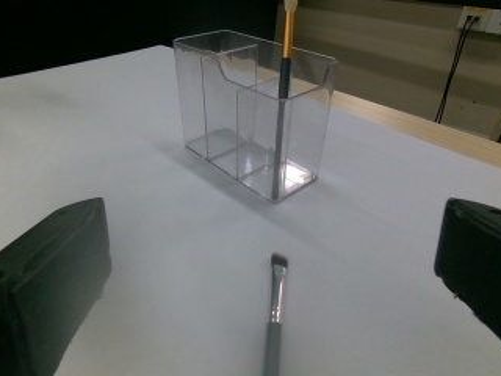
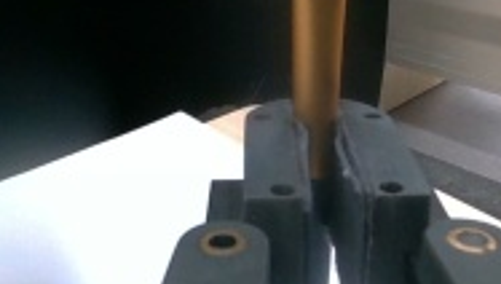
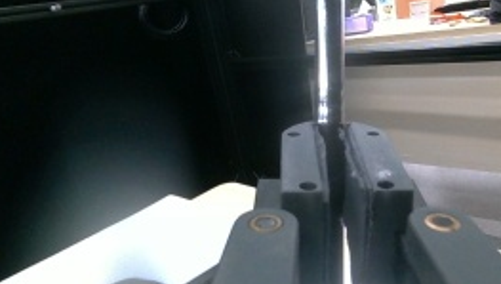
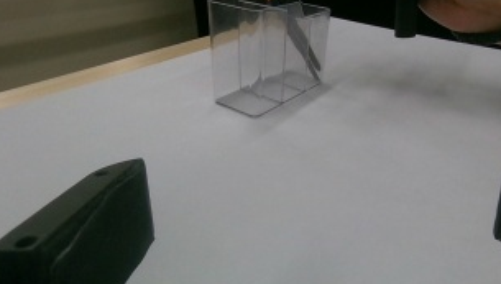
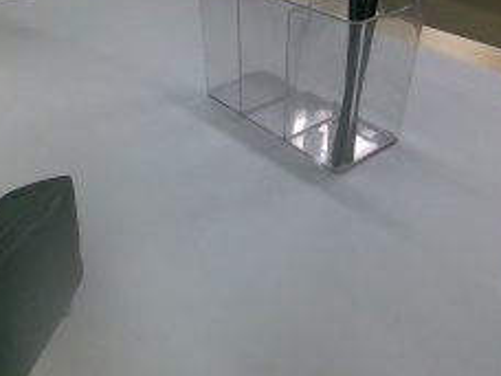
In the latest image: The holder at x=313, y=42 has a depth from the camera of 23 cm.
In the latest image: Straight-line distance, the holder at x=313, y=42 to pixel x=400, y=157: 9 cm.
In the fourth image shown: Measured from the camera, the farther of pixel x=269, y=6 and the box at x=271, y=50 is pixel x=269, y=6.
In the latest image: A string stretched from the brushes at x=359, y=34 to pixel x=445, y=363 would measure 14 cm.
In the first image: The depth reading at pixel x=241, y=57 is 28 cm.
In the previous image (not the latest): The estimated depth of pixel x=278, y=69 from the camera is 34 cm.
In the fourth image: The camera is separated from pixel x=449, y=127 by 33 cm.
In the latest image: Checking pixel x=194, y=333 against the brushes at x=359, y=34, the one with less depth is pixel x=194, y=333.
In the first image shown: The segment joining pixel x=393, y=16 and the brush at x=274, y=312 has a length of 146 cm.
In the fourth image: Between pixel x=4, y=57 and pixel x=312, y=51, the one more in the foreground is pixel x=312, y=51.
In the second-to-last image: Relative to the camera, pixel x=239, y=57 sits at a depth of 33 cm.
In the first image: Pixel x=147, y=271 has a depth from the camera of 21 cm.
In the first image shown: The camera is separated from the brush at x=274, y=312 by 19 cm.
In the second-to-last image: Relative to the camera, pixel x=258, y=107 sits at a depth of 34 cm.
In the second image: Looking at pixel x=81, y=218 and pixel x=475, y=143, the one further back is pixel x=475, y=143.
